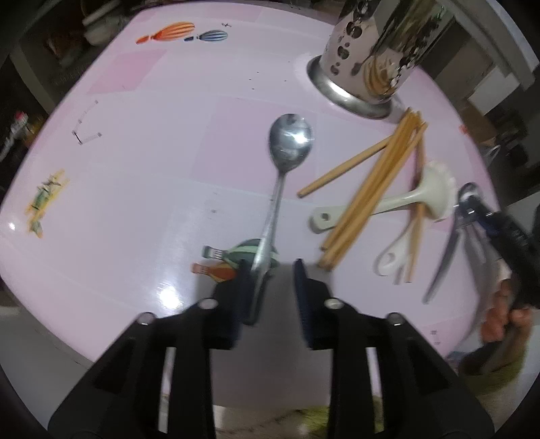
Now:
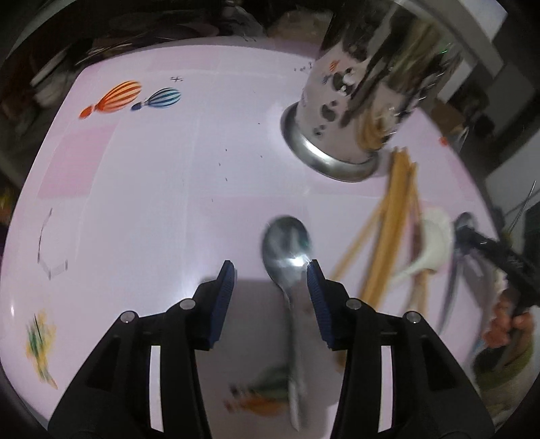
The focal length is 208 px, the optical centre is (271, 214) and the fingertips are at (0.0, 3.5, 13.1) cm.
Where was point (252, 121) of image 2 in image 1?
[283, 59]
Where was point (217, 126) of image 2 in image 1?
[254, 58]
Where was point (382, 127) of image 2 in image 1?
[386, 77]
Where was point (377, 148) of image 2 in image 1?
[383, 94]
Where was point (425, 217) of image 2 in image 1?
[428, 165]
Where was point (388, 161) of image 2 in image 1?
[401, 115]
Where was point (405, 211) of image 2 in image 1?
[407, 151]
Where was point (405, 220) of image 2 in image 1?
[406, 158]
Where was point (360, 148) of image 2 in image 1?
[368, 89]
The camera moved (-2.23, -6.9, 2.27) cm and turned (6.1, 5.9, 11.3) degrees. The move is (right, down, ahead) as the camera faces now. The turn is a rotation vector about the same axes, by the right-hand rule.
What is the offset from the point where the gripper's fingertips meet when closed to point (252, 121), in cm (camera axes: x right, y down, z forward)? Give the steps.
Same point in image 1: (283, 59)
Lens distortion: too large to triangulate
Estimated depth ≈ 19.9 cm
Right of the camera ≈ -2.0 cm
Down from the camera ≈ -9.7 cm
From the fingertips = (right, down, depth) - fingertips = (-2.0, -9.7, 19.9) - (0.0, 3.5, 13.1) = (-2.0, -13.2, 6.8) cm
Between the fingers? no
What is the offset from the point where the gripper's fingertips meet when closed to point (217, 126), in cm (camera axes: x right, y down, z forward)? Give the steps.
Same point in image 1: (254, 58)
Lens distortion: too large to triangulate
Estimated depth ≈ 18.7 cm
Right of the camera ≈ -5.4 cm
Down from the camera ≈ -8.7 cm
From the fingertips = (right, down, depth) - fingertips = (-5.4, -8.7, 18.7) - (0.0, 3.5, 13.1) = (-5.4, -12.2, 5.6) cm
Between the fingers? no
